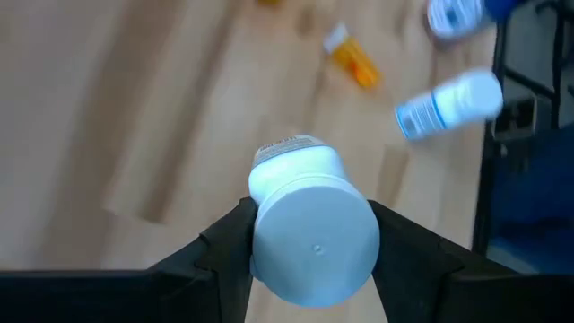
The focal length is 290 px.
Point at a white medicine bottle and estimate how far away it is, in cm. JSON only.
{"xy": [296, 161], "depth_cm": 10.8}
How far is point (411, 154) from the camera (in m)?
0.323
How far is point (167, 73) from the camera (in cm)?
24.9
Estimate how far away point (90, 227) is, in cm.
22.0
